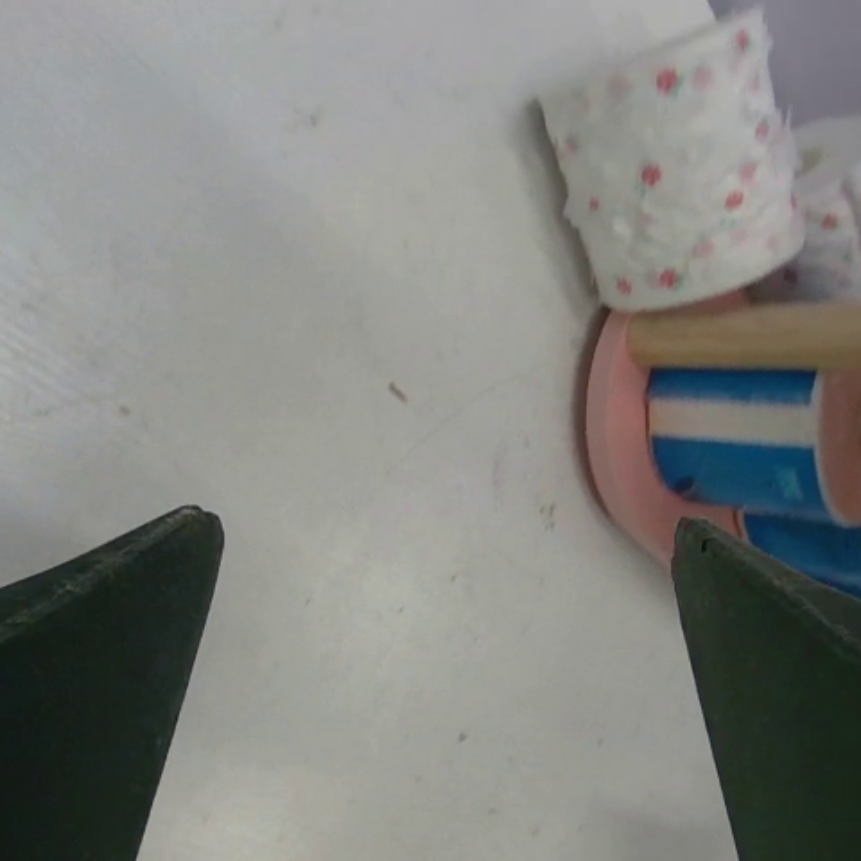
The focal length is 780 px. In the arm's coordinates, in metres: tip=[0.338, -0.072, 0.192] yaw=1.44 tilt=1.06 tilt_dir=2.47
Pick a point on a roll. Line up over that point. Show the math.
Roll: at (772, 438)
Where the gripper would land: (122, 468)
Offset right in the image ≈ 0.273 m
Offset up in the image ≈ 0.010 m
Image right, in the arm's axes = (cos(yaw), sin(yaw)) = (cos(1.44), sin(1.44)) = (0.130, 0.991)
Image up, in the arm's axes = (-sin(yaw), cos(yaw)) = (-0.991, 0.130)
Move = offset right × image right + offset up × image up = 0.273 × (0.130, 0.991) + 0.010 × (-0.991, 0.130) = (0.026, 0.272) m
New position = tip + move = (0.338, -0.072) + (0.026, 0.272) = (0.364, 0.200) m
Distance to move = √(0.026² + 0.272²) = 0.273 m
Lined up before moving (within 0.02 m)? 0.273 ≥ 0.02, so no
